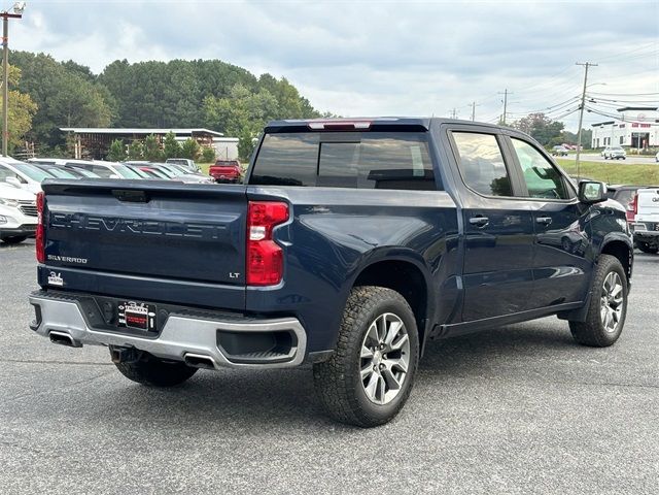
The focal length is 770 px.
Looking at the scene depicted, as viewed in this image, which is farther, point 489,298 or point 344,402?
point 489,298

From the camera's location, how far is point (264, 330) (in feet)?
13.3

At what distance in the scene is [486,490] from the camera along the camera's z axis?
12.4 feet

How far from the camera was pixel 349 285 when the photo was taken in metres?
4.47

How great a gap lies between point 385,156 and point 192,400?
2.20 meters

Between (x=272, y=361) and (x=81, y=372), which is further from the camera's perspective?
(x=81, y=372)

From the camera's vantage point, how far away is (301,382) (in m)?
5.81

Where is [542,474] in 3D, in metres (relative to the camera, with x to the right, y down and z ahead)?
(1.11, 1.18, 4.00)

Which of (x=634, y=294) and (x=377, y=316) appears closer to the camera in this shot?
(x=377, y=316)

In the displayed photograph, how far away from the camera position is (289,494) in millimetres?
3707

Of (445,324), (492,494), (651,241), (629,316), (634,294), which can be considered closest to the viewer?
(492,494)

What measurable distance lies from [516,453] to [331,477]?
1106mm

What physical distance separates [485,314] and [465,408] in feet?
2.72

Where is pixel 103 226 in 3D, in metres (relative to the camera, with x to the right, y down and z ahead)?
(-1.34, -0.13, 4.58)

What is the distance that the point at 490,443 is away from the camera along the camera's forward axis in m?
4.46

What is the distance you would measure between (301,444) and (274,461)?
0.31m

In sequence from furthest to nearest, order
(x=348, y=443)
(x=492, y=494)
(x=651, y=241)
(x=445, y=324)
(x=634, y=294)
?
(x=651, y=241) > (x=634, y=294) > (x=445, y=324) > (x=348, y=443) > (x=492, y=494)

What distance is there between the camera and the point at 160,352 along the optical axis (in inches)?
169

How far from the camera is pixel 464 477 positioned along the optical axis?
155 inches

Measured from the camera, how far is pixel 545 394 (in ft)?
18.2

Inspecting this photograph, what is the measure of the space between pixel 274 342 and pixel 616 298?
4.30 m

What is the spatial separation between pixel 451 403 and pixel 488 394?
15.2 inches

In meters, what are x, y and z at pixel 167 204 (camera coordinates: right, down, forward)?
(-0.91, -0.24, 4.34)
